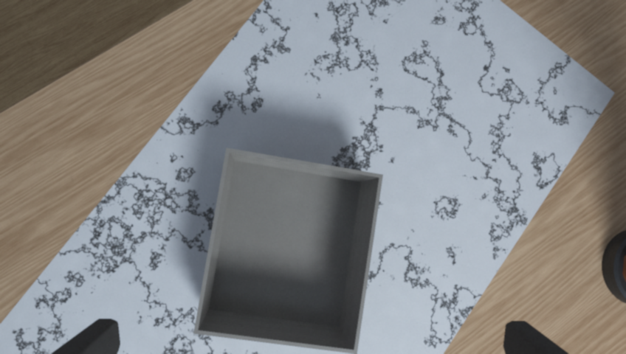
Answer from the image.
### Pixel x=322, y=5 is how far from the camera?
0.486 meters

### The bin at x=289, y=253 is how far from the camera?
0.460 meters

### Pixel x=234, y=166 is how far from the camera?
0.459 meters

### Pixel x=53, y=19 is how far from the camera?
1.141 meters

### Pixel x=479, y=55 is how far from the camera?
0.504 meters

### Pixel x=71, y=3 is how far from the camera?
1.149 meters

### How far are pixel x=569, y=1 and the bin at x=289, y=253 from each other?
0.449 meters

